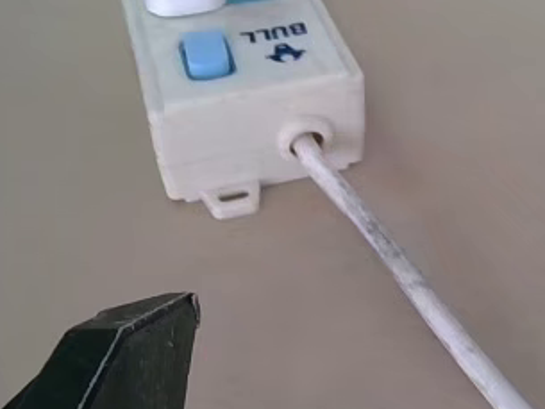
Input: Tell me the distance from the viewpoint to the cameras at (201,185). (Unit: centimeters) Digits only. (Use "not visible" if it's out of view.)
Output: not visible
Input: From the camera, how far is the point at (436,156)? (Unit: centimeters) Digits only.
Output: 23.5
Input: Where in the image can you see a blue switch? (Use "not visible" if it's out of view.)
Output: (204,52)
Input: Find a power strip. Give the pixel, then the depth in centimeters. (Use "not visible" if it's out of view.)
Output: (233,86), 19.5 cm
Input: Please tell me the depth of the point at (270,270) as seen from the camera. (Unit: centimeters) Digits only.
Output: 20.5
